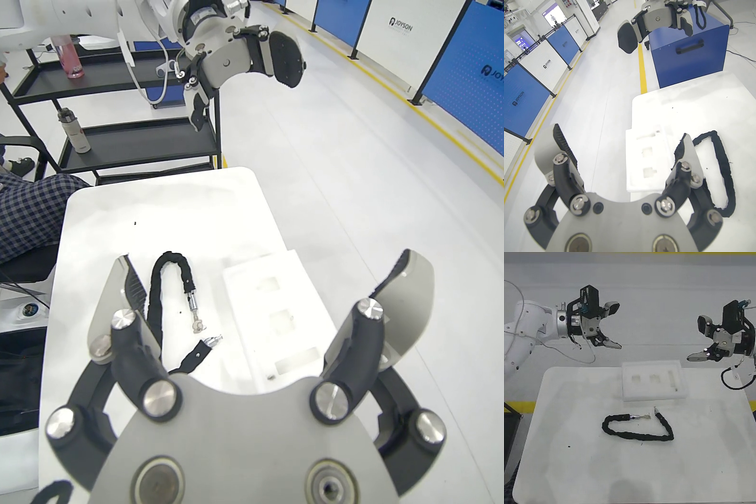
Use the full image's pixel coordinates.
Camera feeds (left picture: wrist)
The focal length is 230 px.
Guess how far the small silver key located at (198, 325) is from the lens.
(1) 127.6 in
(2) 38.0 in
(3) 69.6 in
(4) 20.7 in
(4)

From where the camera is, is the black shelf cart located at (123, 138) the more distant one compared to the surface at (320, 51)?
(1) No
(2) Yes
(1)

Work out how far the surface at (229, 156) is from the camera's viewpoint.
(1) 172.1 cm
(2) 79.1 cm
(1)

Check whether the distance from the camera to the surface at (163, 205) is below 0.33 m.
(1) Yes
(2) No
(2)

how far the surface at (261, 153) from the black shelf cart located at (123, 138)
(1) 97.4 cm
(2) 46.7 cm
(1)

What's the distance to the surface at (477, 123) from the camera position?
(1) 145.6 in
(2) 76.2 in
(2)

